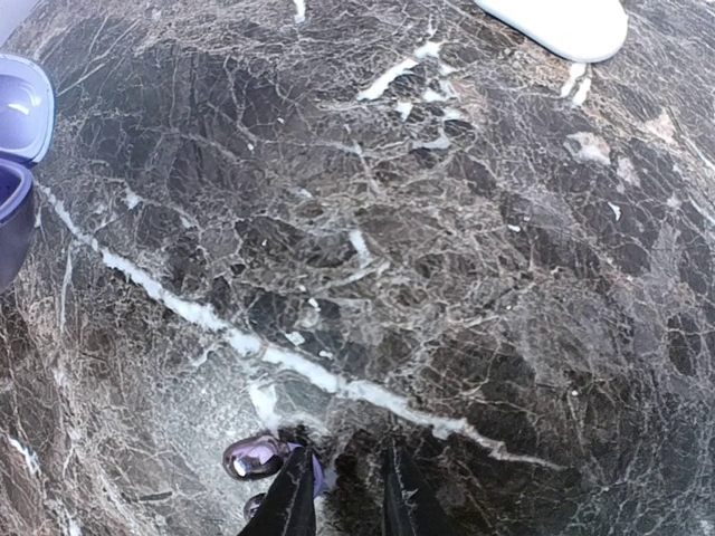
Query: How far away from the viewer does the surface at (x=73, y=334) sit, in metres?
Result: 0.129
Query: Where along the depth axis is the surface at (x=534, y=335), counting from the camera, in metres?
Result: 0.096
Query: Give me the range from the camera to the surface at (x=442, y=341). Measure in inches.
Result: 4.0
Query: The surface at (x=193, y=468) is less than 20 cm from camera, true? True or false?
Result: True.
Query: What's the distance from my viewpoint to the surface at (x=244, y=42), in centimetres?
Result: 14.2
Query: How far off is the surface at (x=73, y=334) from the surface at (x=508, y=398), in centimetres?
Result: 16.1
